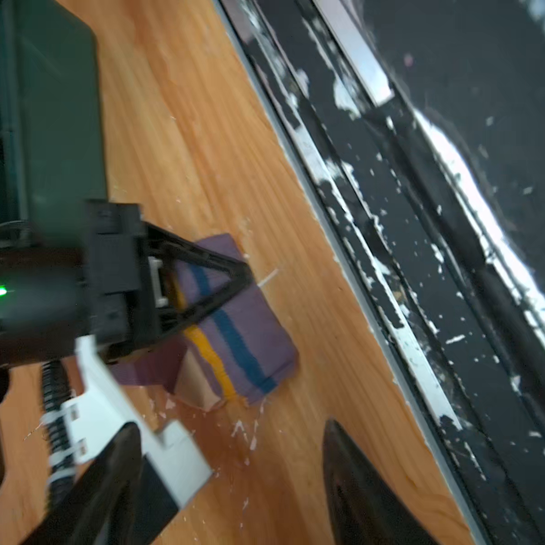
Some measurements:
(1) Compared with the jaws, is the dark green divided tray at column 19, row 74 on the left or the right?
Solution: left
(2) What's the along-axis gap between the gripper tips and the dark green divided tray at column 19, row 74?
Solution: roughly 8.5 inches
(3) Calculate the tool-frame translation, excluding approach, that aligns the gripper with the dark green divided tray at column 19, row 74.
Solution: left: 6.3 inches, then up: 4.1 inches
